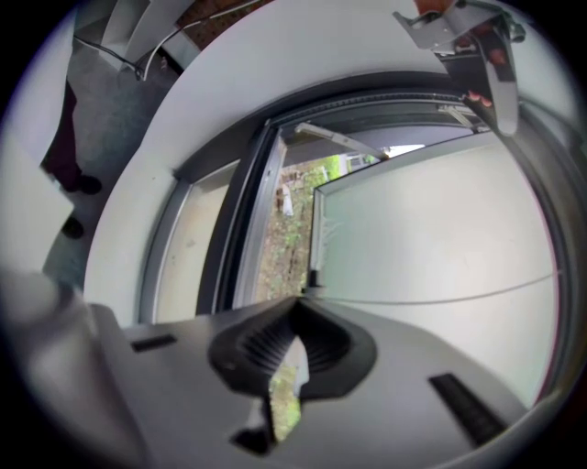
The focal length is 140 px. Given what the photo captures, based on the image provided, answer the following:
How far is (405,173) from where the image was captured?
0.36 metres

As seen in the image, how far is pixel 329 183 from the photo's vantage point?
520 mm

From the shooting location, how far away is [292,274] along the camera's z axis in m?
1.58

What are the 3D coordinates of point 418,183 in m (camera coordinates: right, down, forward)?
(0.364, -0.143, 0.321)

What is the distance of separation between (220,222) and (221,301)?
150 mm

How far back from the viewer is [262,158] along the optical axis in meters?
0.28

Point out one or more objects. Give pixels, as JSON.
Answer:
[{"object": "thin pull cord", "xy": [415, 303]}]

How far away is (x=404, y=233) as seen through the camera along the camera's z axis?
32.2 cm

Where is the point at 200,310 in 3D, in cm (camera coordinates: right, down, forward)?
(-17.4, 14.2, 19.9)

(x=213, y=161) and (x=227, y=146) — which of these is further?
(x=213, y=161)

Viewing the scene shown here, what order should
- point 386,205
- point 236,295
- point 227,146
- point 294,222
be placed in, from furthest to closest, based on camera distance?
point 294,222 > point 227,146 > point 386,205 > point 236,295

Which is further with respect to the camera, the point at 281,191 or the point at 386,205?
the point at 281,191

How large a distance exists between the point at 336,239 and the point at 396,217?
0.21 m

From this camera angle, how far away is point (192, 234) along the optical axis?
0.70 metres

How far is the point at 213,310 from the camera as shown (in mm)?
175

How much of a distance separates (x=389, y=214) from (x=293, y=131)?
14.84 inches

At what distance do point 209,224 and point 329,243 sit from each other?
749 millimetres

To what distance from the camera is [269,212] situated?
0.35 meters
